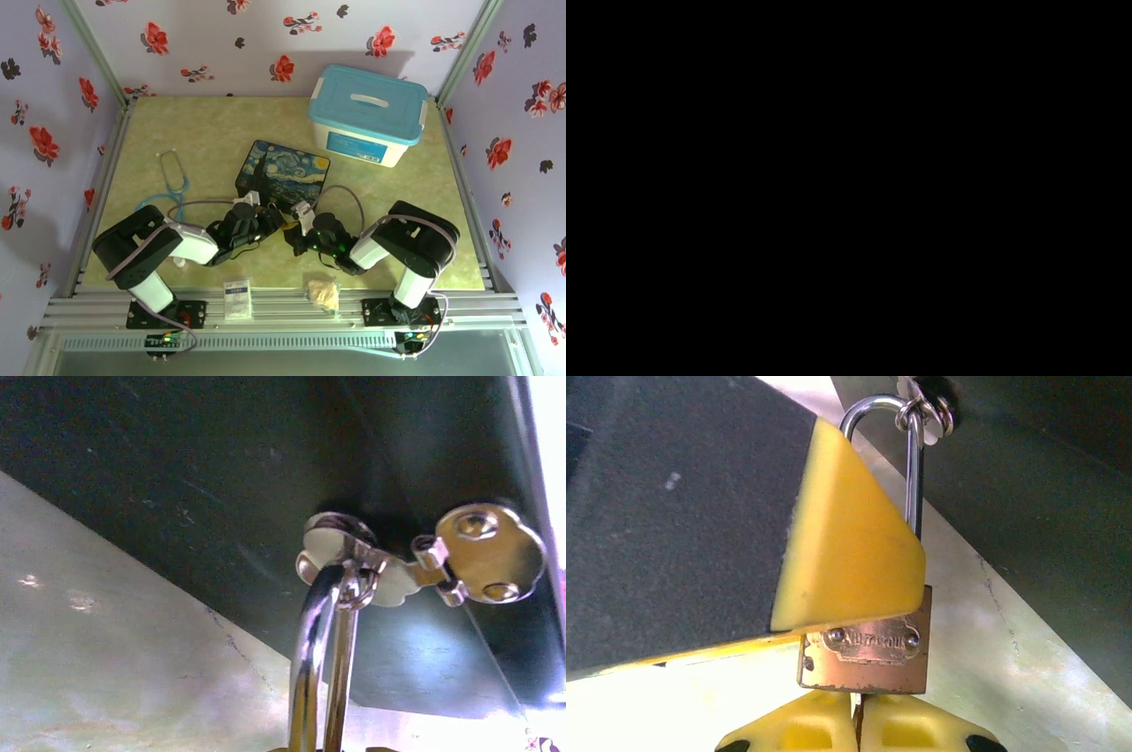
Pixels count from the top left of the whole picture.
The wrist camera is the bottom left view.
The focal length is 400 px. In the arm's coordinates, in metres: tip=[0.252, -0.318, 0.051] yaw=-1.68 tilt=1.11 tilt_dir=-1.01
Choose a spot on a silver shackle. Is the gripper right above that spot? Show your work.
Silver shackle: at (310, 679)
Spot straight below the gripper: (222, 725)
Offset right in the image ≈ -0.033 m, ignoring height (the point only appears right of the landing spot because of the viewpoint)
Offset up in the image ≈ 0.017 m
Image right, in the arm's axes = (cos(yaw), sin(yaw)) = (cos(-1.68), sin(-1.68)) = (-0.109, -0.994)
Image up, in the arm's axes = (-sin(yaw), cos(yaw)) = (0.994, -0.109)
Move = offset right × image right + offset up × image up = -0.033 × (-0.109, -0.994) + 0.017 × (0.994, -0.109) = (0.020, 0.031) m
Goal = tip + move = (0.252, -0.318) + (0.020, 0.031) = (0.272, -0.287) m
Distance to move = √(0.020² + 0.031²) = 0.037 m
Lined up (within 0.02 m)? 0.037 ≥ 0.02, so no
